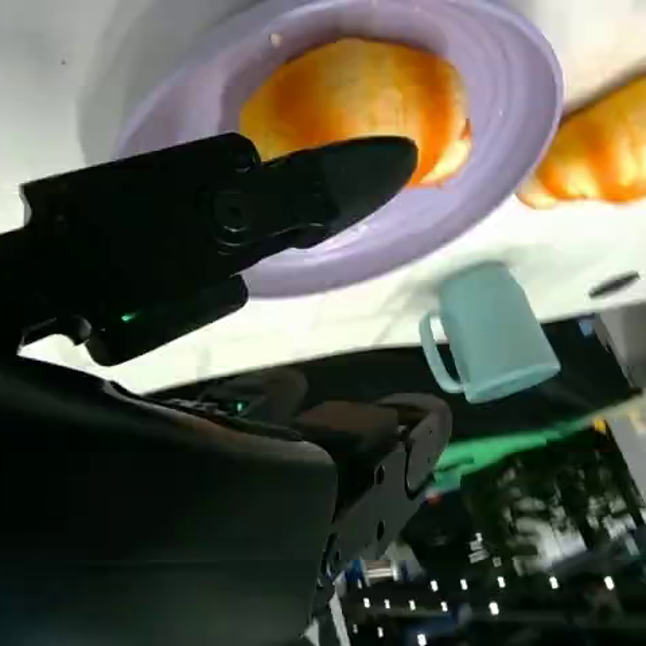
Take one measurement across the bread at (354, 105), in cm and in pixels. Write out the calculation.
Actual size ~ 8.1 cm
Edge pixels: (257, 89), (469, 125)
Size in the image = sqrt((469 - 257)**2 + (125 - 89)**2) = 215 px
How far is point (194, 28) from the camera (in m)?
0.17
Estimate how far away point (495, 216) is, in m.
0.35
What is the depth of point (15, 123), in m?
0.18
